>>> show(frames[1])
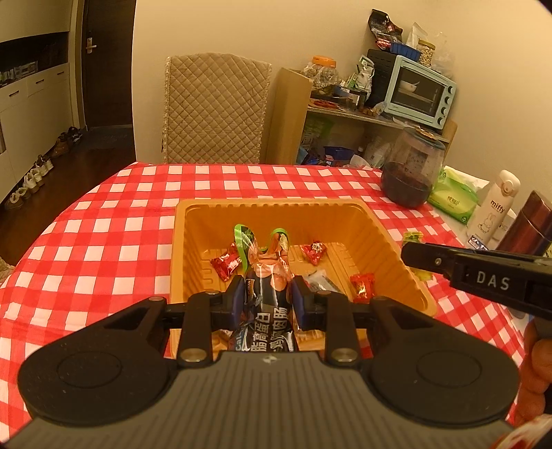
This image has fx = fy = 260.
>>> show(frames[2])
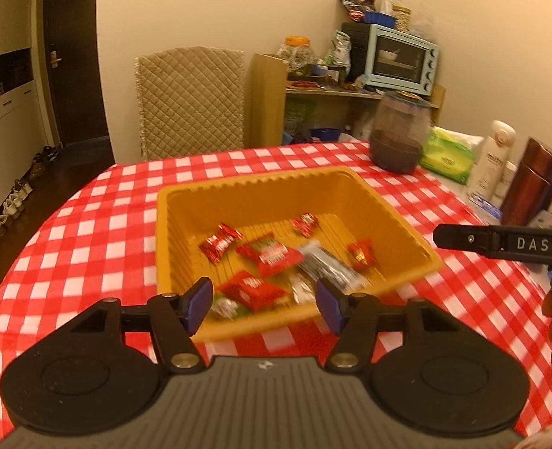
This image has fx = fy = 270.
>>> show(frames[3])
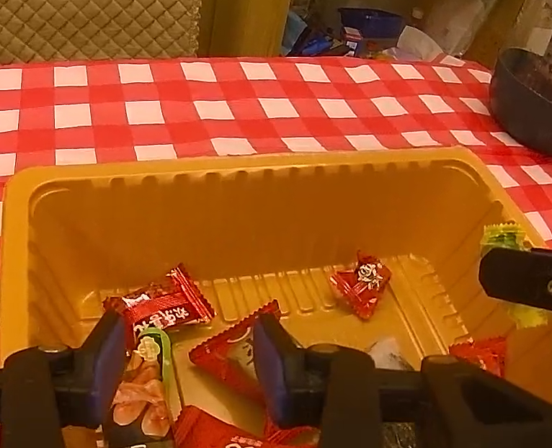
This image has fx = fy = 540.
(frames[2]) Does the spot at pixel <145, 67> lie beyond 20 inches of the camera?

Yes.

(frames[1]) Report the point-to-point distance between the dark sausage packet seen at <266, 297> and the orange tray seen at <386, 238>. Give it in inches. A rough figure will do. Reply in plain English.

The distance from the dark sausage packet seen at <266, 297> to the orange tray seen at <386, 238> is 10 inches.

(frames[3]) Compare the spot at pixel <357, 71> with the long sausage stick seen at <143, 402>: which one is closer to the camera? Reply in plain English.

In the comparison between the spot at pixel <357, 71> and the long sausage stick seen at <143, 402>, the closer to the camera is the long sausage stick seen at <143, 402>.

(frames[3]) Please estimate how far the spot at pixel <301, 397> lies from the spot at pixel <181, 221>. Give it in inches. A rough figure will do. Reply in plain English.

The estimated distance from the spot at pixel <181, 221> to the spot at pixel <301, 397> is 7 inches.

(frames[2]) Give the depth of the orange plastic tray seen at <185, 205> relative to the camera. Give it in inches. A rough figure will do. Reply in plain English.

The estimated depth of the orange plastic tray seen at <185, 205> from the camera is 13 inches.

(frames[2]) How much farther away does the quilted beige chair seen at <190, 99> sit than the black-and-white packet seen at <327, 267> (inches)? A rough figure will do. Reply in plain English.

The extra depth of the quilted beige chair seen at <190, 99> over the black-and-white packet seen at <327, 267> is 26 inches.

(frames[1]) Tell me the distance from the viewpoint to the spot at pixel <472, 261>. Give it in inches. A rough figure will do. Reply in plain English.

The spot at pixel <472, 261> lies at roughly 4 inches from the camera.

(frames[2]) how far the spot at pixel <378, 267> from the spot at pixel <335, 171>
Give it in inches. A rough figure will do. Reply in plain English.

Measured point to point, the spot at pixel <378, 267> and the spot at pixel <335, 171> are 6 inches apart.

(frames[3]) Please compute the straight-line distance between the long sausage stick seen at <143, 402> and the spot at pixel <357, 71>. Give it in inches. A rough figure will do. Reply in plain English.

Straight-line distance, the long sausage stick seen at <143, 402> to the spot at pixel <357, 71>: 16 inches.

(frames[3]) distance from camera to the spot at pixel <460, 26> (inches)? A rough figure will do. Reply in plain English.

The estimated depth of the spot at pixel <460, 26> from the camera is 47 inches.

